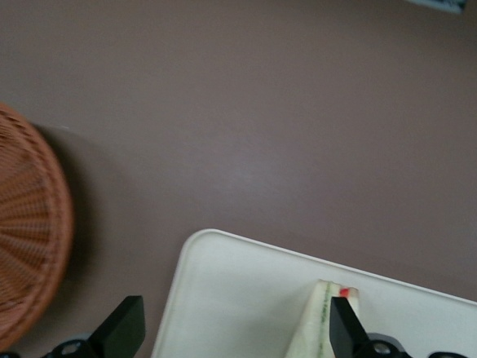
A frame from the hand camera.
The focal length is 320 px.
- What vertical offset, in the gripper frame, lies between the round reddish-brown wicker basket @ <35, 199> and the gripper's approach axis? Answer in mm.
- 20 millimeters up
- I need the approach-axis distance from the fingertips to the round reddish-brown wicker basket @ <35, 199>. Answer in mm.
- 203 millimeters
- Left or right: which way must the jaws travel to line up with the round reddish-brown wicker basket @ <35, 199>?
- Left
